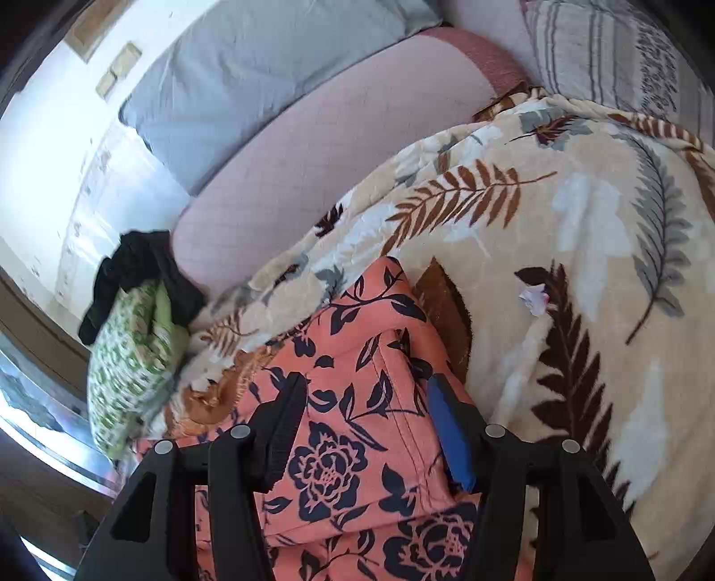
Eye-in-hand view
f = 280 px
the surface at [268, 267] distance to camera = 407 mm
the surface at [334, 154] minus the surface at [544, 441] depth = 225 mm
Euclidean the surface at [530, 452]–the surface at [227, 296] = 465 mm
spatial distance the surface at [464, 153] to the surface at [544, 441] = 315 mm
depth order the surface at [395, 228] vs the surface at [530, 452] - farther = the surface at [395, 228]
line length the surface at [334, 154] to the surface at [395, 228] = 152 mm
